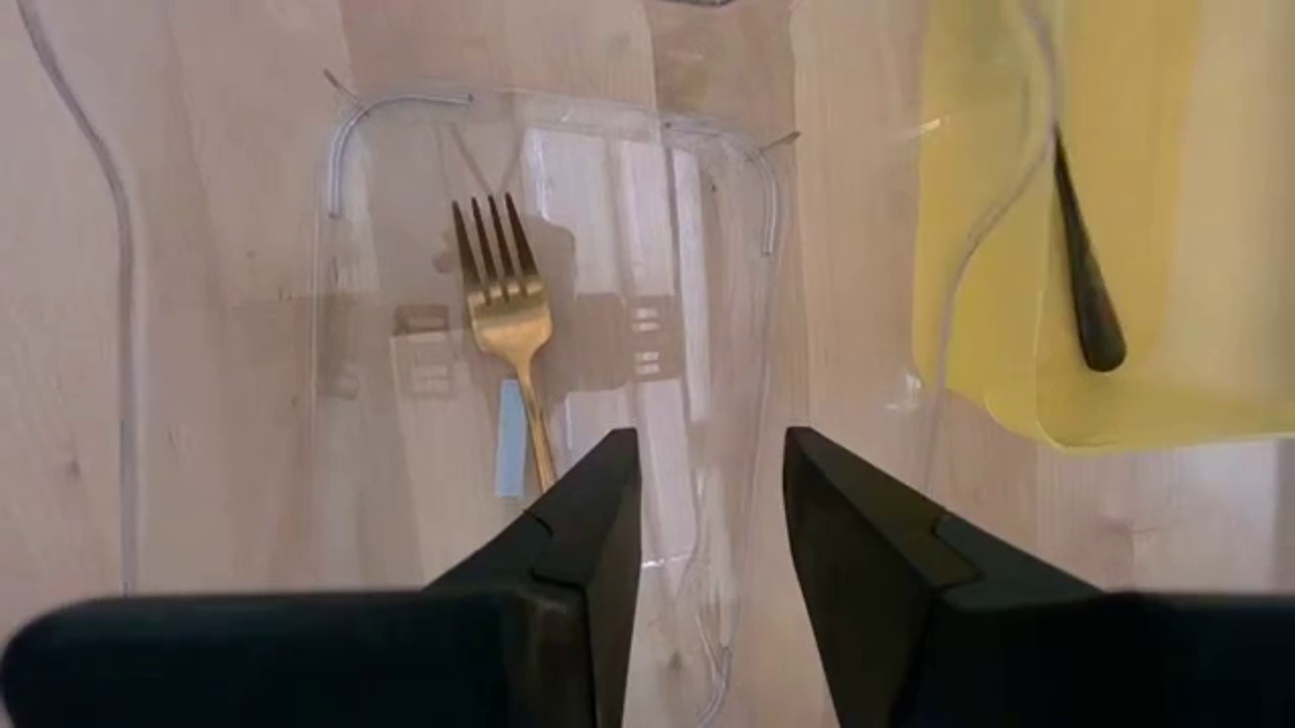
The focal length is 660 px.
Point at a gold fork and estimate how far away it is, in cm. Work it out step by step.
Position in the image: (506, 294)
Opposite edges: (482, 349), (552, 334)
Apparent size = √((552 - 482)² + (349 - 334)²) = 72 px
Real size ≈ 2.2 cm
Depth = focal length · real size / apparent size = 660 · 2.2 / 72 = 20.2 cm
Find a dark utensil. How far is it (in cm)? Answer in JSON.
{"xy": [1103, 346], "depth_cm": 25.1}
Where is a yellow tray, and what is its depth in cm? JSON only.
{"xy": [1176, 124], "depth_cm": 24.9}
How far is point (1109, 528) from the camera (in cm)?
26.9
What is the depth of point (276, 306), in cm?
19.9
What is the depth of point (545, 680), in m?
0.05
